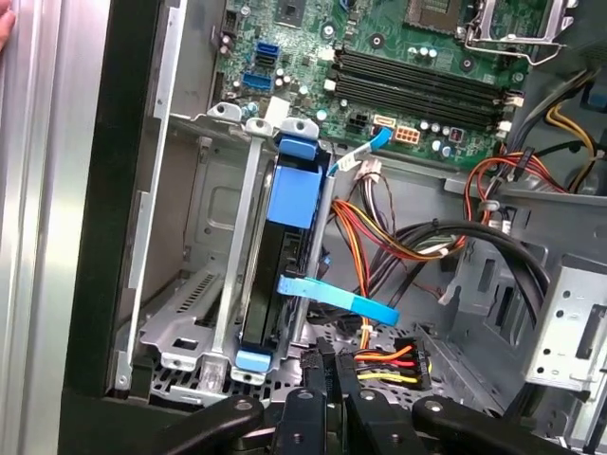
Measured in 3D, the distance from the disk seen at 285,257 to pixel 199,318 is 82 mm.
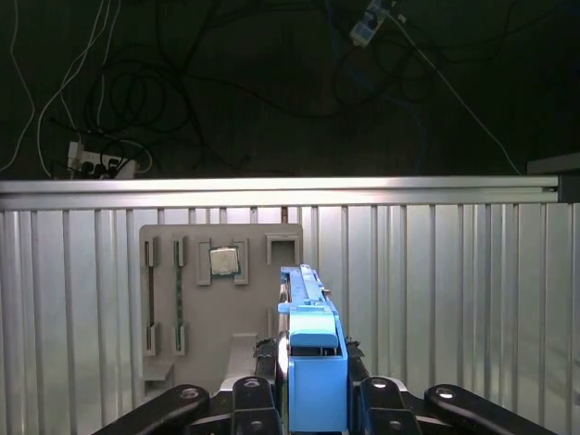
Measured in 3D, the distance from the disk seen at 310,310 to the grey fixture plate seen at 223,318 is 343 mm.
